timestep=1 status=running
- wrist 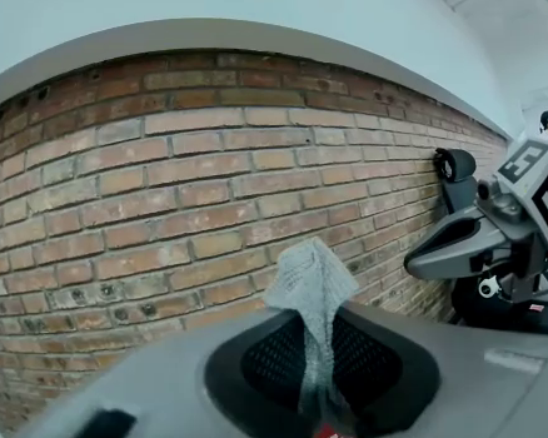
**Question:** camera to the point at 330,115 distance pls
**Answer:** approximately 0.516 metres

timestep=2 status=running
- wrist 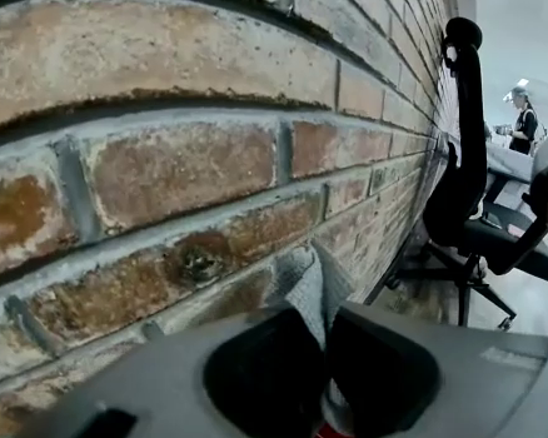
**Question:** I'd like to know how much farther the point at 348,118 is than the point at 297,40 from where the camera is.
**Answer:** approximately 0.069 metres

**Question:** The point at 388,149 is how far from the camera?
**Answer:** approximately 0.272 metres

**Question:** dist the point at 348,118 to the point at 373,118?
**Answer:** approximately 0.066 metres

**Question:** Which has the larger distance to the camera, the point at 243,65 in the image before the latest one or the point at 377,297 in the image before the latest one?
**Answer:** the point at 377,297 in the image before the latest one

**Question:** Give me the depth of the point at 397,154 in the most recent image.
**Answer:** approximately 0.313 metres

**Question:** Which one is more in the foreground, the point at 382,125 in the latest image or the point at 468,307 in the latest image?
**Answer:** the point at 382,125 in the latest image

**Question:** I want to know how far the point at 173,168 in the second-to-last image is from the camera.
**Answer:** approximately 0.411 metres

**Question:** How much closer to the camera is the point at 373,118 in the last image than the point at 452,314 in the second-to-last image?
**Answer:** 0.606 metres

